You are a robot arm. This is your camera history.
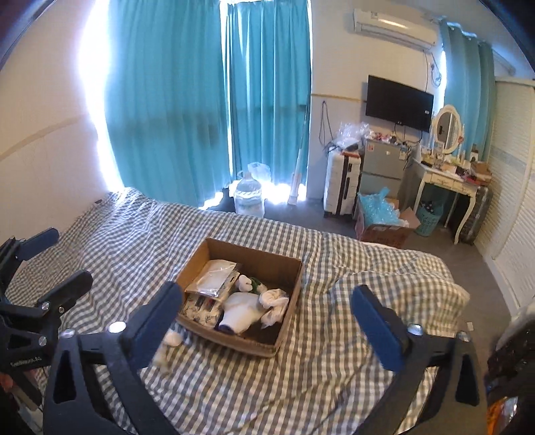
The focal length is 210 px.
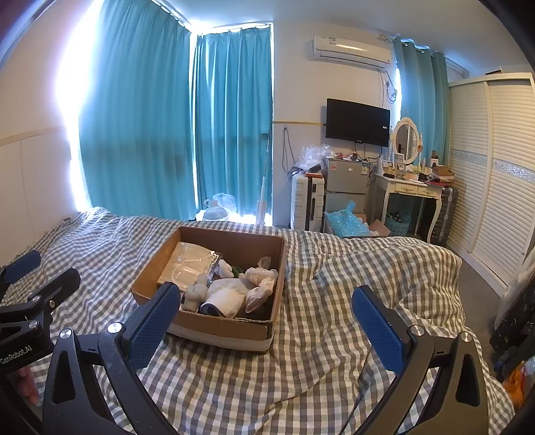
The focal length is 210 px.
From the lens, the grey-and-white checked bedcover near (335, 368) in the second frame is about 23.3 centimetres away.
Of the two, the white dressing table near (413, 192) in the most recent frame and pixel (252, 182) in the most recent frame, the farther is pixel (252, 182) in the most recent frame.
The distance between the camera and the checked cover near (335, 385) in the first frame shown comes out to 27.6 centimetres.
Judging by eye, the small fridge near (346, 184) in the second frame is 177.0 centimetres from the camera.
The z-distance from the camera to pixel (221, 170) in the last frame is 227.2 centimetres.
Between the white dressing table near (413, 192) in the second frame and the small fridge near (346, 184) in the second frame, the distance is 71.4 centimetres.
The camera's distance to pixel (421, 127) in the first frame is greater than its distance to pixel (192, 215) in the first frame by 74.9 centimetres.
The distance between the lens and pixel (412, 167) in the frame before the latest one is 162.5 centimetres.
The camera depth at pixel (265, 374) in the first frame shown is 31.7 centimetres.
